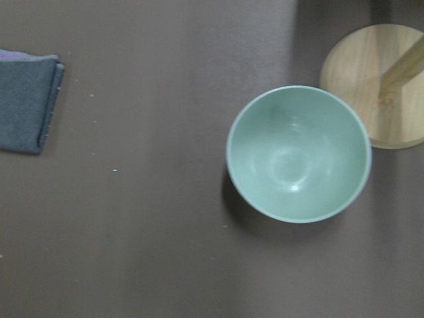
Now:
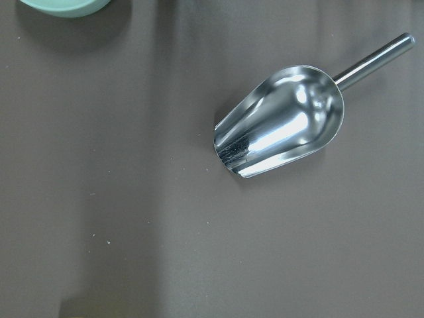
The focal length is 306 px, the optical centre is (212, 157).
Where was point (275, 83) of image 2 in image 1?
out of view
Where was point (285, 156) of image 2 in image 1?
out of view
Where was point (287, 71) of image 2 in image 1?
out of view
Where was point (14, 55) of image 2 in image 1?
[226, 245]
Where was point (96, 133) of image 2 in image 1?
out of view
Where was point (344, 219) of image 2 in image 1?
out of view
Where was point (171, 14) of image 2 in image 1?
[396, 197]
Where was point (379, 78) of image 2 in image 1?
out of view
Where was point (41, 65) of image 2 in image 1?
[255, 256]
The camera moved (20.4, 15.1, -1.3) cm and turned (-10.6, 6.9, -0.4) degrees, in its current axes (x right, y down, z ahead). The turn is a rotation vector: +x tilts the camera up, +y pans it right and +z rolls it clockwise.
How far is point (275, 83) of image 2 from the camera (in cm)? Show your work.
Same point in image 1: out of view, so can't triangulate
Depth by eye ≈ 33.5 cm
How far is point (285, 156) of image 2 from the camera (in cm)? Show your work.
Same point in image 1: out of view, so can't triangulate
Depth by eye ≈ 34.1 cm
